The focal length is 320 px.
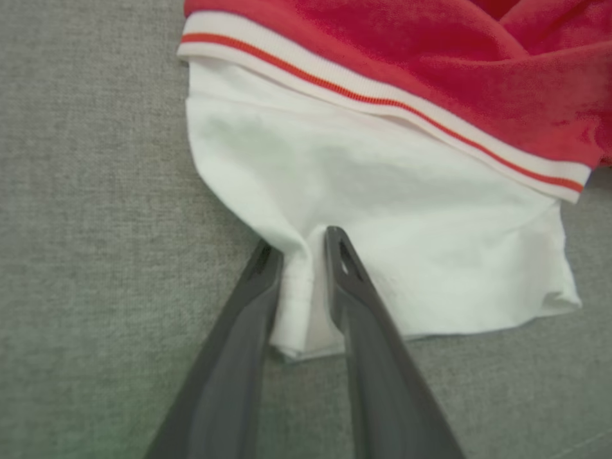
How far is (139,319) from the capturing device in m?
0.079

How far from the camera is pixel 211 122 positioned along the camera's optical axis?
91mm

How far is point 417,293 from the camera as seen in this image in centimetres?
10.1

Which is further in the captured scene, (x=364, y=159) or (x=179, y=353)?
(x=364, y=159)

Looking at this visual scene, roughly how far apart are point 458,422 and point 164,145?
0.414 feet

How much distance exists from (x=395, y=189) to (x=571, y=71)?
0.078 m

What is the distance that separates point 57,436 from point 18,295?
0.035 meters

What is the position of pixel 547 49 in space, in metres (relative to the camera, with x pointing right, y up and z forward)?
(0.100, 0.074, 0.123)

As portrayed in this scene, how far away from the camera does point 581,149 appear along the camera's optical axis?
12.2 cm

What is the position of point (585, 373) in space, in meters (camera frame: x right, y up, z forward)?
(0.108, -0.055, 0.118)

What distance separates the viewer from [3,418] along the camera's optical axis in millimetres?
65

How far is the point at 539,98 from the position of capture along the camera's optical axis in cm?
11.6

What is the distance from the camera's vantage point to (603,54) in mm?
102

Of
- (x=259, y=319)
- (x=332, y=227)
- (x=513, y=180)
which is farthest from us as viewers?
(x=513, y=180)

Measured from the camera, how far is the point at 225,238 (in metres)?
0.091

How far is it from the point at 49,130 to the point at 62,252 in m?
0.038

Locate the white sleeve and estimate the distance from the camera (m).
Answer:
[399, 209], 0.108 m

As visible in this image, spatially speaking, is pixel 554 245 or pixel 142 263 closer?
pixel 142 263
